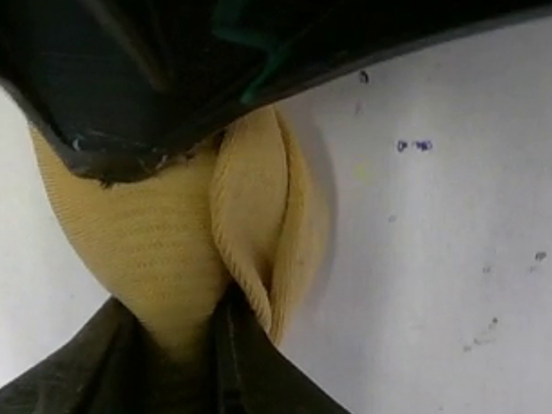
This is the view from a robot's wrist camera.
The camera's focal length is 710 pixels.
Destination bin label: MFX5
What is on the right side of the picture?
a white surface with small dark marks
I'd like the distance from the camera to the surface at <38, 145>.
4.6 inches
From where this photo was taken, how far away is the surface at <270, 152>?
4.8 inches
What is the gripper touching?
a yellowish ribbed cloth item
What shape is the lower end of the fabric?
It narrows to a bunched, tapered end.
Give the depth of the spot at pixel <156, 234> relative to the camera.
4.6 inches
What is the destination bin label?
The destination bin label is MFX5.
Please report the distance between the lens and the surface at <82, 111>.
3.9 inches
